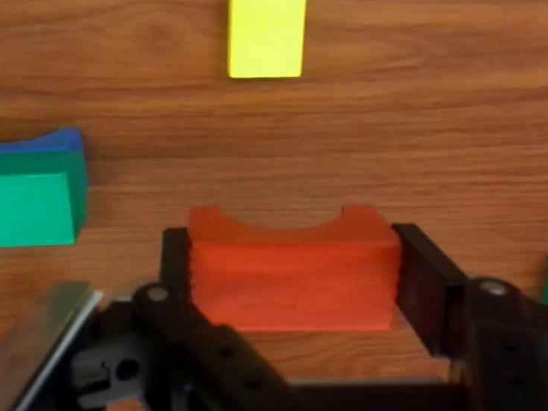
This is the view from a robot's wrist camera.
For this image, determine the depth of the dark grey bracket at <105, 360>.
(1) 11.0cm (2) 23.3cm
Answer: 1
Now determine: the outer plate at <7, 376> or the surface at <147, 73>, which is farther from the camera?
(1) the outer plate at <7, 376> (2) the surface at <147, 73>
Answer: 2
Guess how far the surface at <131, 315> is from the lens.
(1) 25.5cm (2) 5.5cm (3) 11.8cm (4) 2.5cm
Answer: 3
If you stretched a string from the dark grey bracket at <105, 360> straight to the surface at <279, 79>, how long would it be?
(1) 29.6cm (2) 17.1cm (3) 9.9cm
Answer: 2
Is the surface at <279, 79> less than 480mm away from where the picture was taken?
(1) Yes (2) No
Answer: 1
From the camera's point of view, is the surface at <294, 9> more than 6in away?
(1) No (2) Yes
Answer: 2
